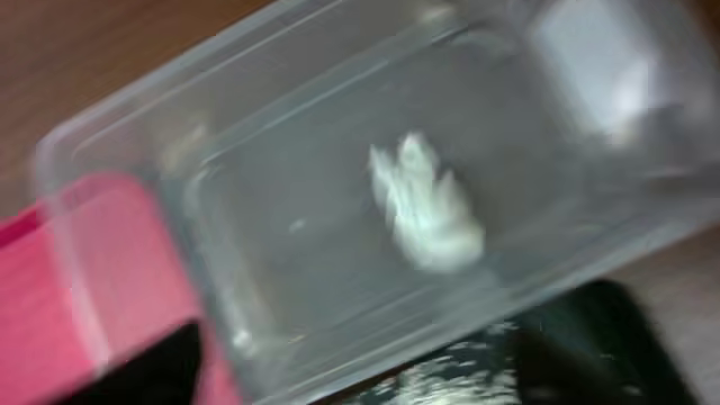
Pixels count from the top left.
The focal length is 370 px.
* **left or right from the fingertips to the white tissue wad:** right
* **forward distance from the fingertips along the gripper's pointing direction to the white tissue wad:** 0.17 metres
